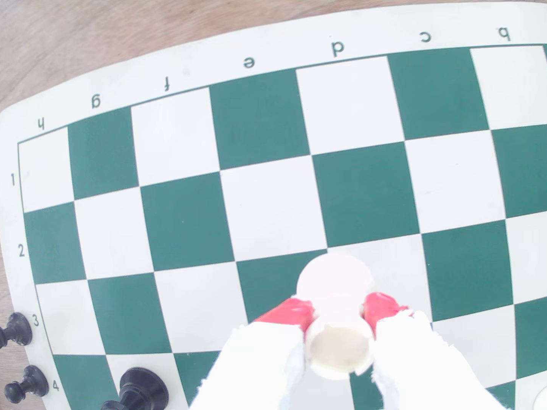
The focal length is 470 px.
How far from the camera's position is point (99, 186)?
198 millimetres

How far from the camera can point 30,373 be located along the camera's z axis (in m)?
0.202

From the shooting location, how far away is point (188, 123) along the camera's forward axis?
19.1cm

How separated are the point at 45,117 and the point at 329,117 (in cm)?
14.0

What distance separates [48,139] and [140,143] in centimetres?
5.6

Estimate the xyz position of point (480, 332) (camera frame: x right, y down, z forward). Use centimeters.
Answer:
(8.6, 5.4, 17.5)

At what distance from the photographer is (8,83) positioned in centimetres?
20.9

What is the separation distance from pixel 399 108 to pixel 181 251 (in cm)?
10.7

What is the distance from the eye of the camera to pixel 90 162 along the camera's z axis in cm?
19.9

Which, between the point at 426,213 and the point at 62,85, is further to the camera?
the point at 62,85

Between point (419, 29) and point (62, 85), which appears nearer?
point (419, 29)

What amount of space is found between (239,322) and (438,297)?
0.082 m

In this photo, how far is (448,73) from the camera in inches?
6.92

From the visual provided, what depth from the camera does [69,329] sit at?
0.203m

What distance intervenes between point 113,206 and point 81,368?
8.5 centimetres

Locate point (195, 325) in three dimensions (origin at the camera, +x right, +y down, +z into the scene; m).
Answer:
(-0.034, 0.051, 0.193)

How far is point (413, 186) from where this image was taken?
179 mm

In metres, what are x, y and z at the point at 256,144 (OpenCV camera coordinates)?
(-0.007, -0.024, 0.187)

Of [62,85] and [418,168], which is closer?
[418,168]

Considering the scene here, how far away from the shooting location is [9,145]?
0.679 ft
